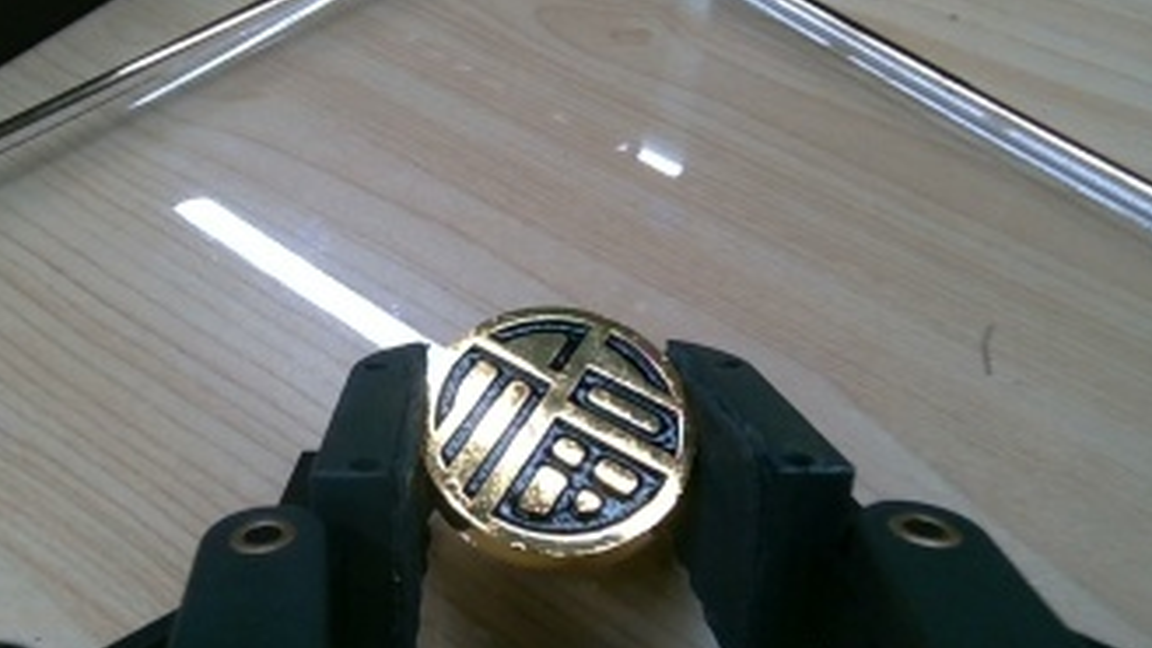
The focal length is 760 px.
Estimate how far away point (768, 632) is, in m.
0.071
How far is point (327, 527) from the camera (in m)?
0.069
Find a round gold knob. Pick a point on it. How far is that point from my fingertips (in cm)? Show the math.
Where the fingertips would meet: pixel (538, 390), depth ≈ 11.2 cm
Round gold knob: pixel (558, 429), depth ≈ 7.9 cm
Forward = object depth − fingertip depth = 7.9 − 11.2 = -3.3 cm
Right of the fingertips ≈ -0.1 cm
Down from the fingertips ≈ 0.2 cm
Straight-line distance = √(forward² + right² + down²) = √((-3.3)² + (-0.1)² + 0.2²) = 3.3 cm
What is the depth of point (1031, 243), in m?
0.140
